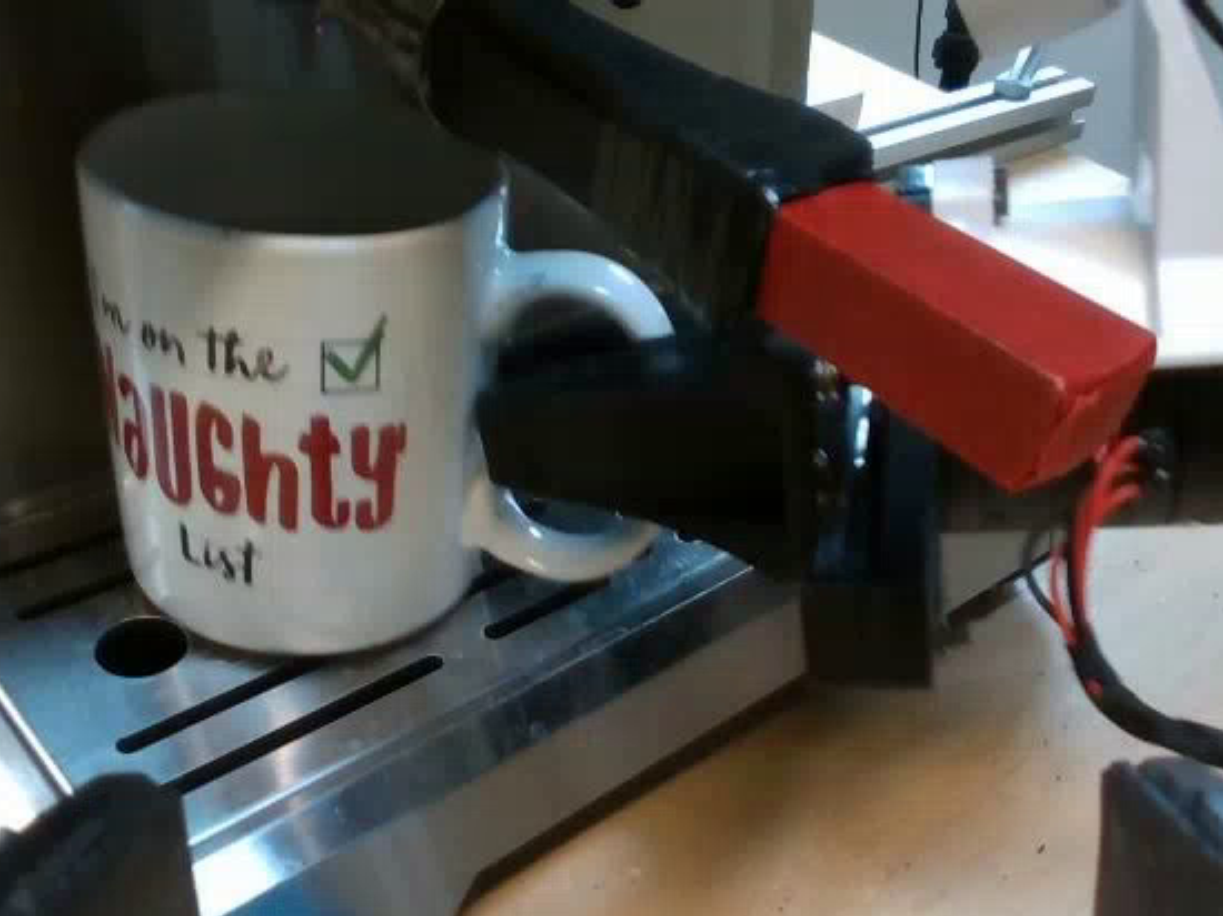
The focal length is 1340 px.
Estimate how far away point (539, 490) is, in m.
0.274
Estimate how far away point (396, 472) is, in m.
0.268
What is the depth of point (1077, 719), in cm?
38.2
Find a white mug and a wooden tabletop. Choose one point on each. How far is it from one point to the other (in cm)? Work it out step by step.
White mug: pixel (294, 379), depth ≈ 24.9 cm
Wooden tabletop: pixel (828, 890), depth ≈ 32.8 cm
Gap in the image plane ≈ 15.8 cm
Depth gap = 32.8 - 24.9 = 7.9 cm
Distance = √(gap in the image plane² + depth gap²) = √(15.8² + 7.9²) = 17.7 cm
